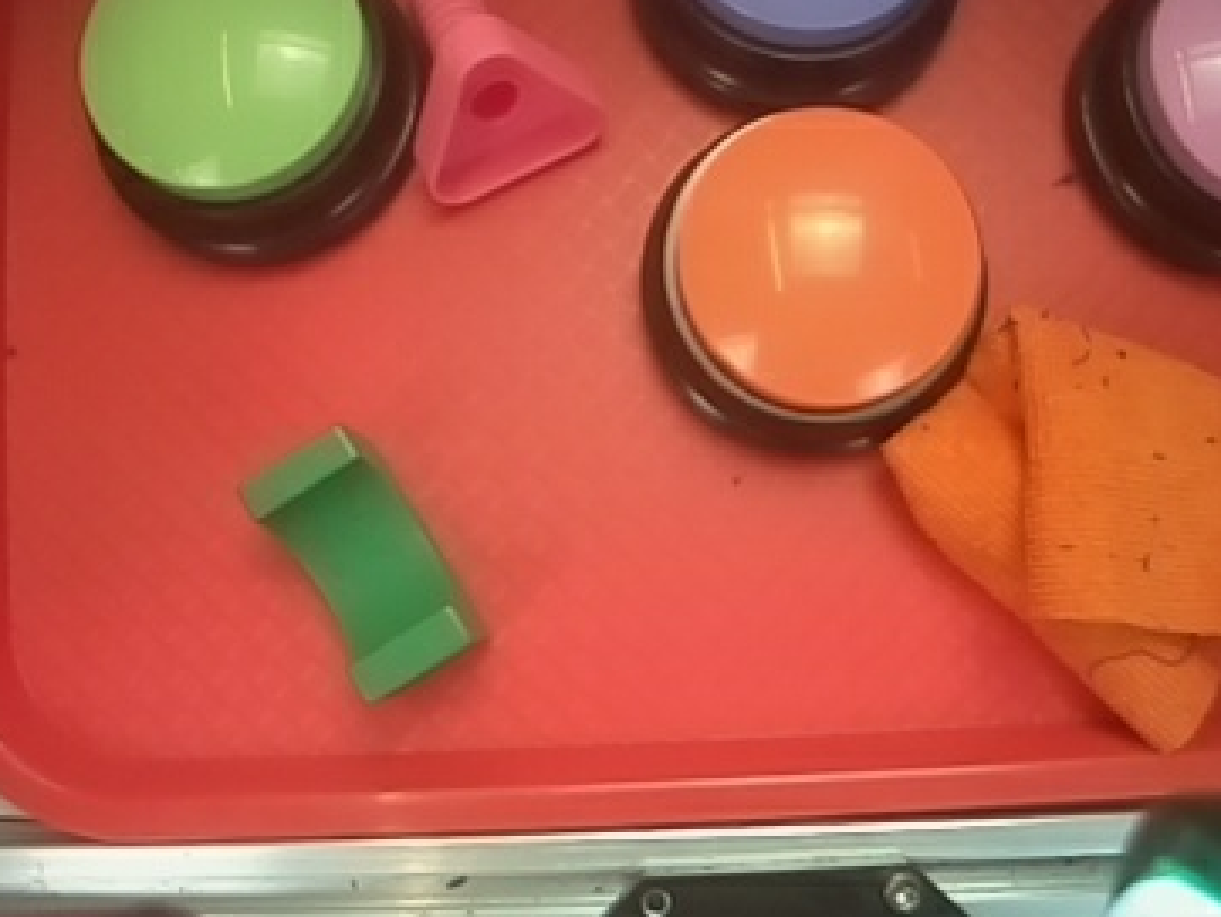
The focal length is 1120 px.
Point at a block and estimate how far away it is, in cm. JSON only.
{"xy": [356, 563], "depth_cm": 26.7}
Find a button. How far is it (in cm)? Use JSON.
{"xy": [231, 79], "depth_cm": 25.8}
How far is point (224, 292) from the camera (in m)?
0.292
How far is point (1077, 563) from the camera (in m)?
0.259
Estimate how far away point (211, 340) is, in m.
0.291
